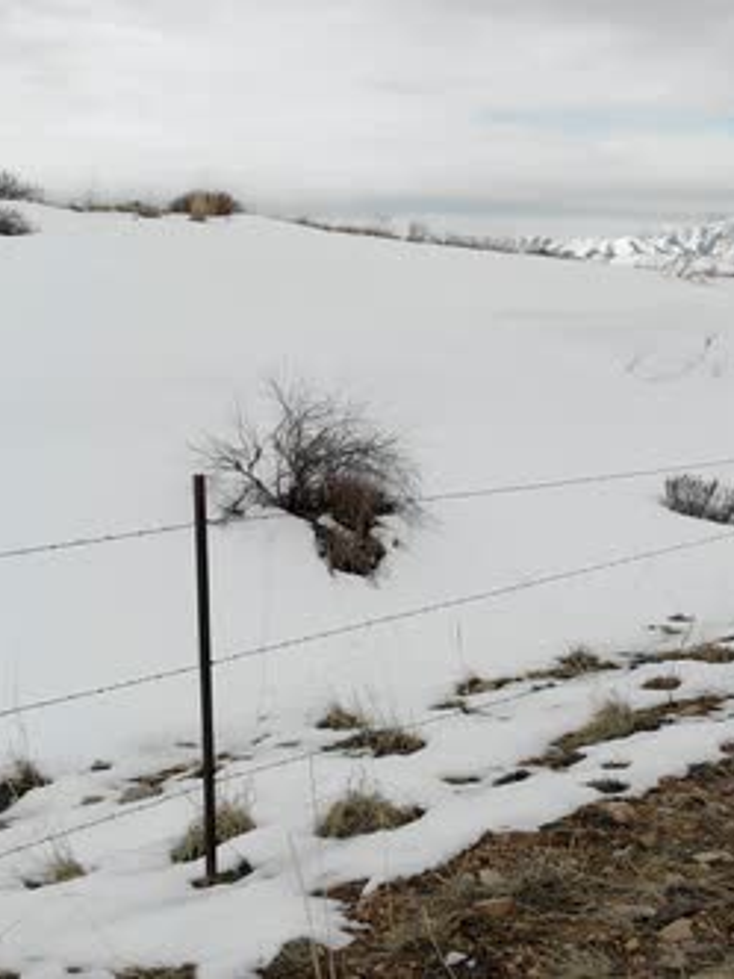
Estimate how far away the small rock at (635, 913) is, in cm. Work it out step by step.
Endpoints: (606, 912), (657, 913)
Physical size ≈ 18.3 cm
Size in pixels = √((657 - 606)² + (913 - 912)²) = 51 px
Focal length ≈ 1230 px
Distance = focal length × physical size / size in pixels = 1230 × 18.3 / 51 = 441.4 cm
